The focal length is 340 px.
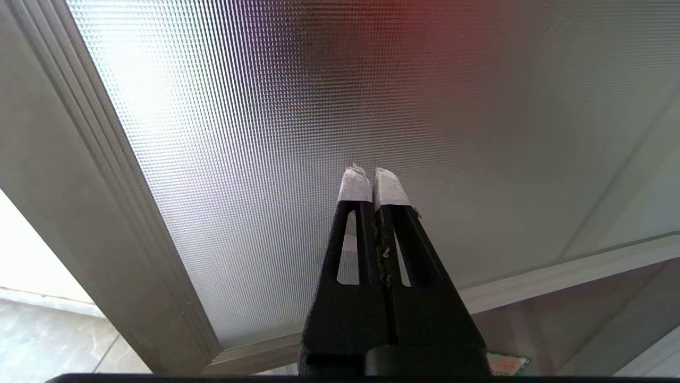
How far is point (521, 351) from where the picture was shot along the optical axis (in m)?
0.569

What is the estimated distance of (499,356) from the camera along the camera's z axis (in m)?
0.581

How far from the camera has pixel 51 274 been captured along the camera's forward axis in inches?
43.24

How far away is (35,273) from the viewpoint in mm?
1111

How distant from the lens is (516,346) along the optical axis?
21.92 inches

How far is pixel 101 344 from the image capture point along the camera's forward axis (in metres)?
1.147
